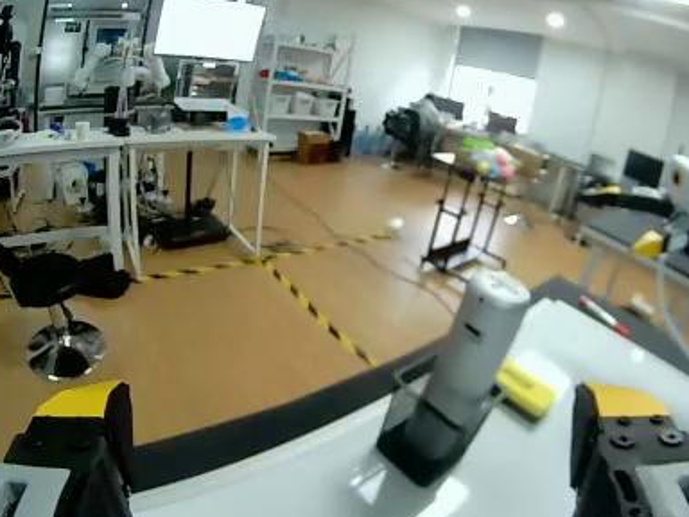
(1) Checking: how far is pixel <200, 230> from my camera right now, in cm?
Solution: about 232 cm
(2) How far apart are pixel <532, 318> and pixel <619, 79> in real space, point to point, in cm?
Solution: about 486 cm
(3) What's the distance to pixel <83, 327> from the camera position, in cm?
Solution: about 136 cm
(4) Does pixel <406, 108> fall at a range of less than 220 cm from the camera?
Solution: no
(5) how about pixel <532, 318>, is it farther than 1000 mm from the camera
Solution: no
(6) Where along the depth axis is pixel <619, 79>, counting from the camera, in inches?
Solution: about 137 in
